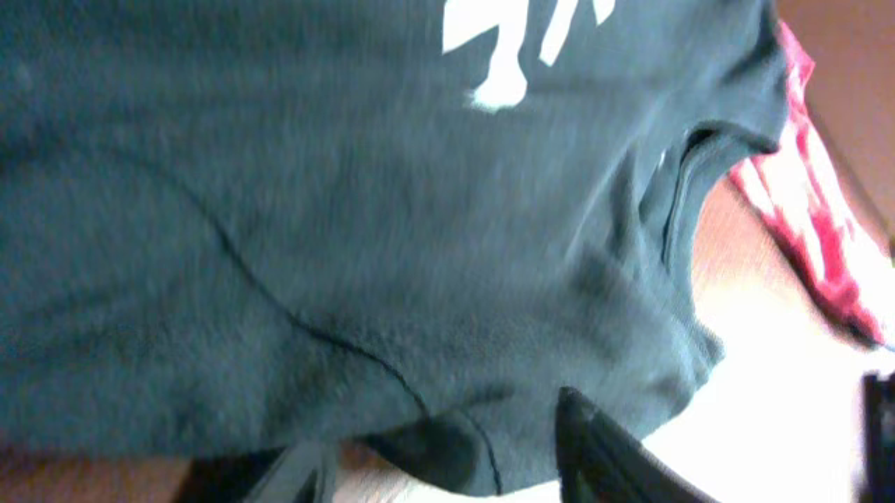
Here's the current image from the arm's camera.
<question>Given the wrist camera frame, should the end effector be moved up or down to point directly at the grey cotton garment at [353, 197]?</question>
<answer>Head up to aim at the grey cotton garment at [353, 197].</answer>
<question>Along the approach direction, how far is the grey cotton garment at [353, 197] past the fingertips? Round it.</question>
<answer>Approx. 1 inch.</answer>
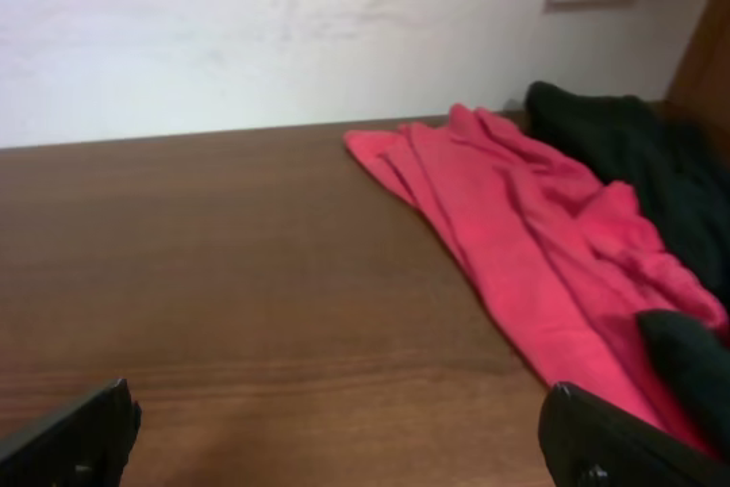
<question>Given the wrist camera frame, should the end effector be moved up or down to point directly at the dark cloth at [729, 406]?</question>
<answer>Head down to aim at the dark cloth at [729, 406].</answer>
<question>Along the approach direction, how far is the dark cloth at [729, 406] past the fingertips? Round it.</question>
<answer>Approx. 4 inches.</answer>
